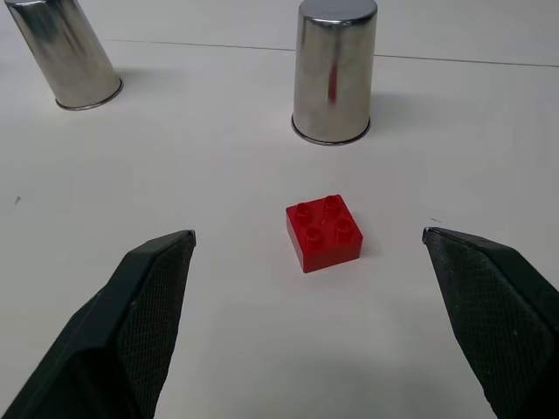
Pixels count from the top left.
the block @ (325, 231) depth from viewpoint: 17.6 centimeters.
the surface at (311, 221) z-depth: 18.1 centimeters.
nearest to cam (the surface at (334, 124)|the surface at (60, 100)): The surface at (334, 124).
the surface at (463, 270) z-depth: 8.3 centimeters.
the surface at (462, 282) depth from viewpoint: 8.3 centimeters.
